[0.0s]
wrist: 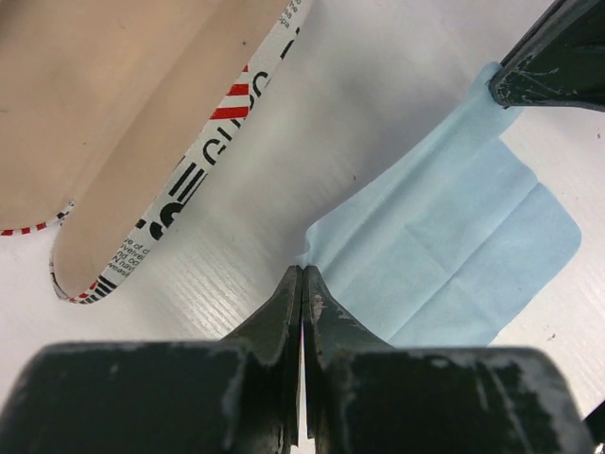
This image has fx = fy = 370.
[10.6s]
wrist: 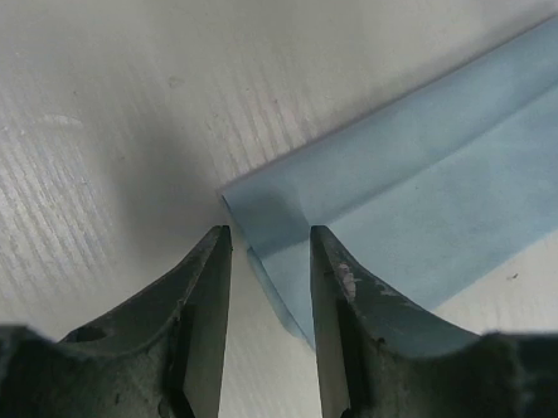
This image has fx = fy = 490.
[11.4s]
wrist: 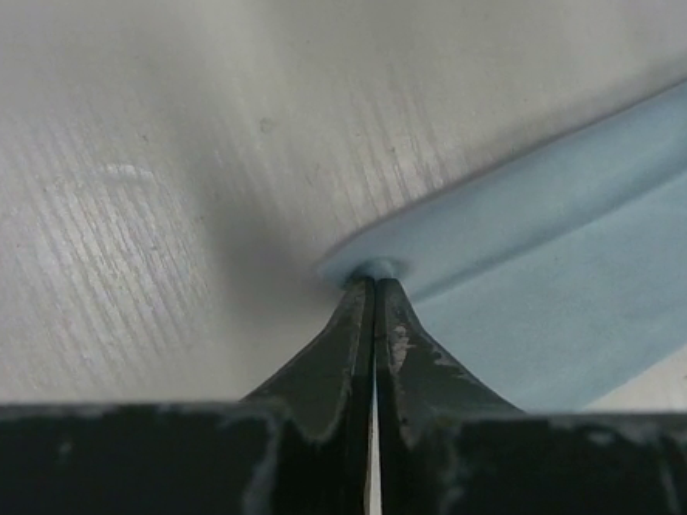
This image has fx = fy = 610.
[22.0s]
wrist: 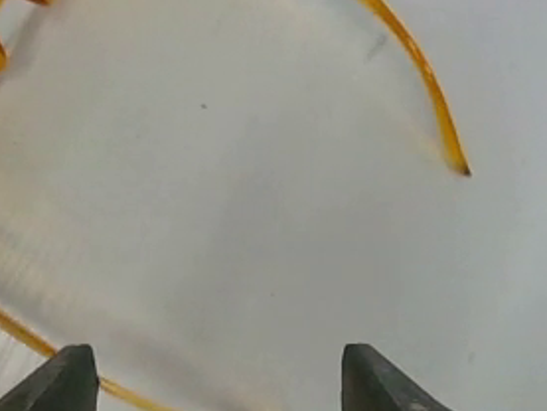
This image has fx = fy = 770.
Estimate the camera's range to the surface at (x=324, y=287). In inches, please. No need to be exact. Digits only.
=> 10
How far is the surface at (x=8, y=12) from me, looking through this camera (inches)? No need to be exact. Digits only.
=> 10
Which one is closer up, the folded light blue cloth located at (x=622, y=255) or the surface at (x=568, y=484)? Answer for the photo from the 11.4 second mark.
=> surface at (x=568, y=484)
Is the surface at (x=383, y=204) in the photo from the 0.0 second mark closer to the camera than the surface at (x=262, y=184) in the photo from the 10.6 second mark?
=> No
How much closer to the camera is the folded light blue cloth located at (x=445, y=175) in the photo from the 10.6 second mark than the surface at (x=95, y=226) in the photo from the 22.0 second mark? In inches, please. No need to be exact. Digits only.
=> 3
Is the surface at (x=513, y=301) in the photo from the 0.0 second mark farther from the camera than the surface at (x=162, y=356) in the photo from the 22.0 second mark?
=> No
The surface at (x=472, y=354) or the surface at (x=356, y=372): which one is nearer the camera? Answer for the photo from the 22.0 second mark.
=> surface at (x=356, y=372)
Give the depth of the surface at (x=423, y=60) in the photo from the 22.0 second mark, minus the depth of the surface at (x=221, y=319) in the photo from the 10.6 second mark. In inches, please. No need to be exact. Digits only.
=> 6
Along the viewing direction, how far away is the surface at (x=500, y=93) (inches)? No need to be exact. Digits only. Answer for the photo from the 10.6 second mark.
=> 7
